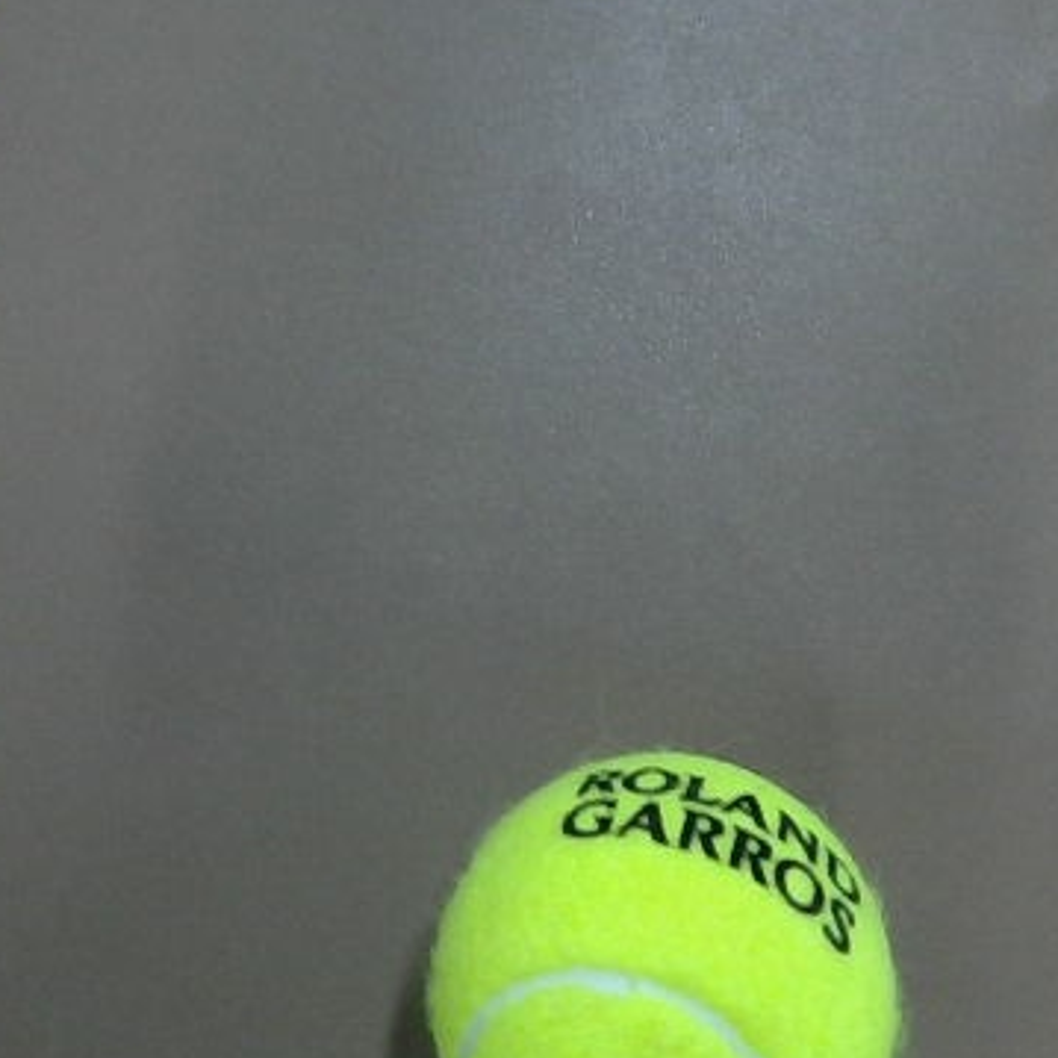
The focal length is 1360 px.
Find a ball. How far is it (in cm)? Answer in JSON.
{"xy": [667, 994], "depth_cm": 17.7}
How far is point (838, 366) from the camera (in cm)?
26.3
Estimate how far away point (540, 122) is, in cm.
26.4
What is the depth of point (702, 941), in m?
0.179
